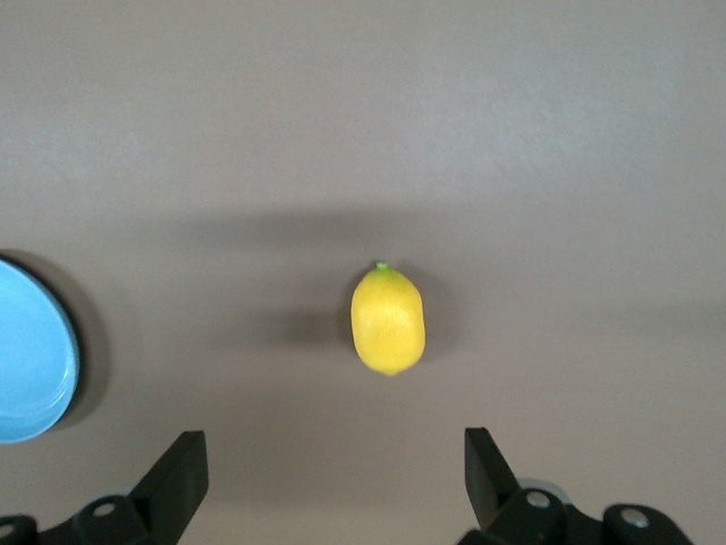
Input: What two moves in the plane at right angles to the fingers would put the TCP in line with the lemon near (388, 319)?
a: right: 30 millimeters, then up: 5 millimeters
b: left: 30 millimeters, then up: 5 millimeters
Output: a
Input: how far do I still have to push forward to be even with the lemon near (388, 319)
a: 104 millimeters
b: 174 millimeters
Output: b
Input: Could you work out how far sideways the hand needs to shift to line up with the round medium-blue plate near (31, 366)?
a: left: 324 millimeters
b: right: 324 millimeters
Output: a
